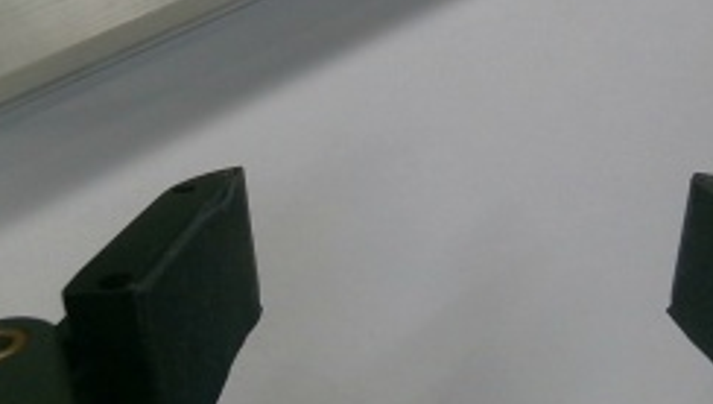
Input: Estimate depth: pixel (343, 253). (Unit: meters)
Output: 0.187
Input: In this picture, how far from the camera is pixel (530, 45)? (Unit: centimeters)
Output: 24.4
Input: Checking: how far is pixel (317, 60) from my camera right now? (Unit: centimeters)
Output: 23.8
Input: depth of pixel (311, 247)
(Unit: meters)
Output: 0.188
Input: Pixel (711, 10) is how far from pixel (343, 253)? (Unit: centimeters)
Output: 19.7
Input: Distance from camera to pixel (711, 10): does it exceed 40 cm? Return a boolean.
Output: False
